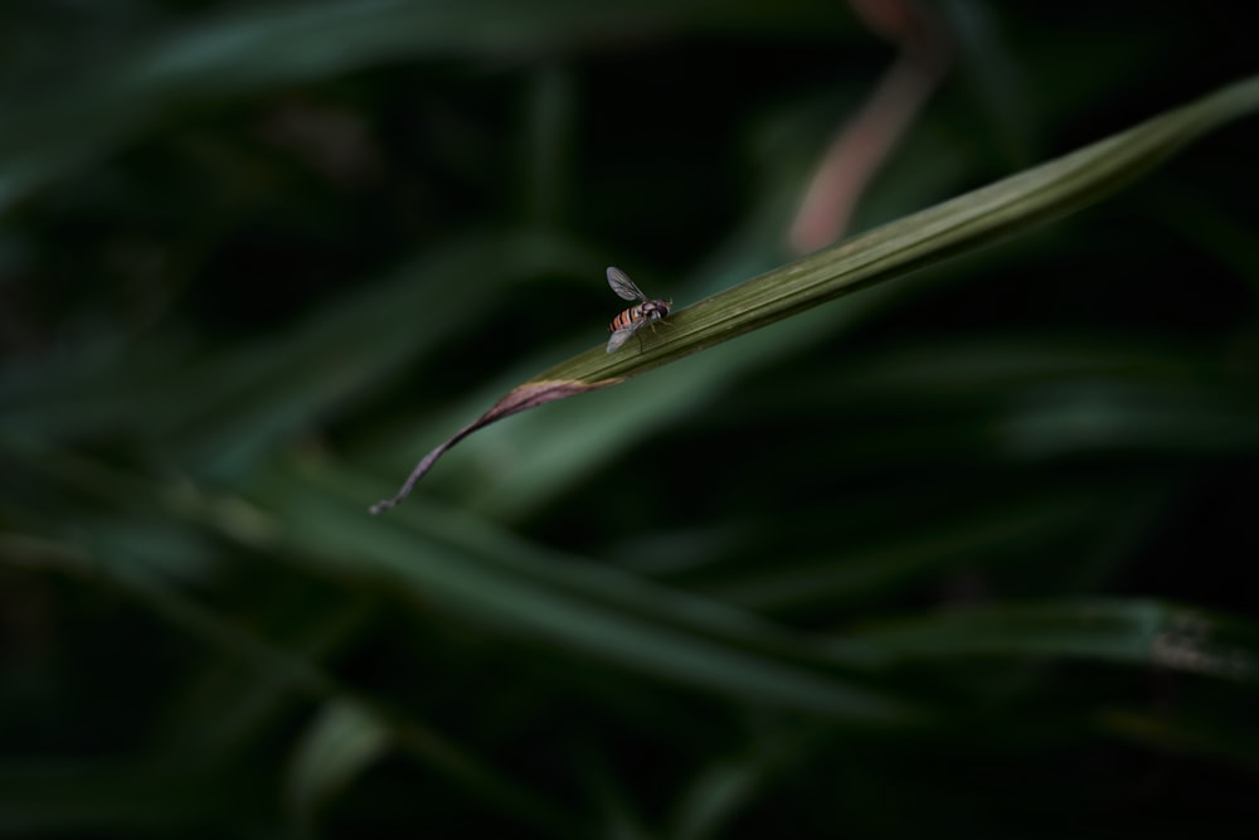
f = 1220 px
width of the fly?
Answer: Approx. 0.4 in
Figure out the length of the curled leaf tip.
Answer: Approx. 1.2 in
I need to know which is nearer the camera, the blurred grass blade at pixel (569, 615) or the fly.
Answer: The fly
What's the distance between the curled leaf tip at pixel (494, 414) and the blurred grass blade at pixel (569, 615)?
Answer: Approx. 3.7 in
